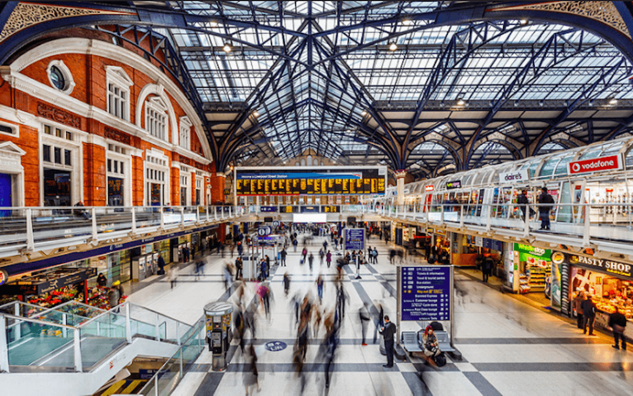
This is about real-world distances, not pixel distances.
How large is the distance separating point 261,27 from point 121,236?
11.5 m

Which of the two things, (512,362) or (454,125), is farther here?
(454,125)

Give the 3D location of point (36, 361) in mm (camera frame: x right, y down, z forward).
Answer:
(-5111, 2990, 5391)

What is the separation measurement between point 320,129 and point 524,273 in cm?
3072

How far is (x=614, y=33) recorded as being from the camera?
10992 millimetres

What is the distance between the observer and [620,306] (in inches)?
400

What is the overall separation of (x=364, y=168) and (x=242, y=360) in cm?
1564

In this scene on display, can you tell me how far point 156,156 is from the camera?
2080 cm

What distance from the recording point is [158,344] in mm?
8805

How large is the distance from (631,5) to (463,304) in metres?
12.3

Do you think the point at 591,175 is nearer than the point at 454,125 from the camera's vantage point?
Yes

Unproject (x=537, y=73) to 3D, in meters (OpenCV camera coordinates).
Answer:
(17.02, -9.60, 22.72)

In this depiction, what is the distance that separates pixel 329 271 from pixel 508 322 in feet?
34.9

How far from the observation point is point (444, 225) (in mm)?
14039

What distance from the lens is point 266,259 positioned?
18.6m

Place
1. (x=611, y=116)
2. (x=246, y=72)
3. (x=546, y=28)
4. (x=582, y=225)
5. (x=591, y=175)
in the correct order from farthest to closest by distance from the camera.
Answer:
1. (x=611, y=116)
2. (x=246, y=72)
3. (x=546, y=28)
4. (x=591, y=175)
5. (x=582, y=225)

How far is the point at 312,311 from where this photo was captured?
1184 cm

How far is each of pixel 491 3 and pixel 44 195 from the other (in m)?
21.1

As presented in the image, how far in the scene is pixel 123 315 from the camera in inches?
318

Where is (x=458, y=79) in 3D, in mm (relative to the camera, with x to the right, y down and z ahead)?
(11830, -9854, 24656)

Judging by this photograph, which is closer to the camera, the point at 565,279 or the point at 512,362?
the point at 512,362

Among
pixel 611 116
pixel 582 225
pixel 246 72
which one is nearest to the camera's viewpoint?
pixel 582 225

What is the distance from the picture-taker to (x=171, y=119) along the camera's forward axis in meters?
23.2
